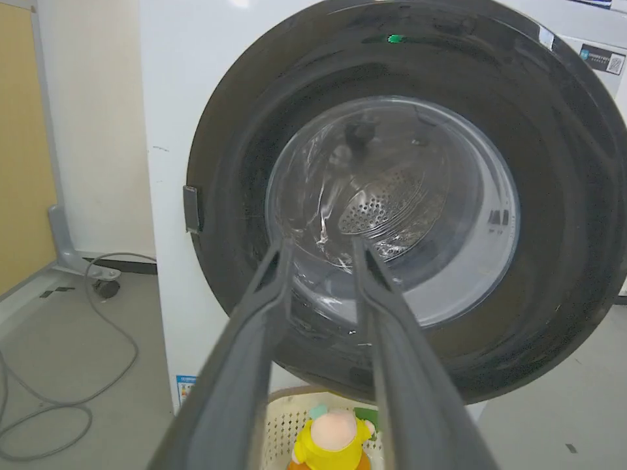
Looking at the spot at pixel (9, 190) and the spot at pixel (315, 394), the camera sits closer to the spot at pixel (315, 394).
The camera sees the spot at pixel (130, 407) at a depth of 678 mm.
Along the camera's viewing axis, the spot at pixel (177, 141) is 412 mm out.
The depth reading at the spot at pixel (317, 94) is 380 mm.
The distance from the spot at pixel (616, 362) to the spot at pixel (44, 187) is 1747 mm.
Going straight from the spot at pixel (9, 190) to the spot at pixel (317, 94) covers 888 mm.
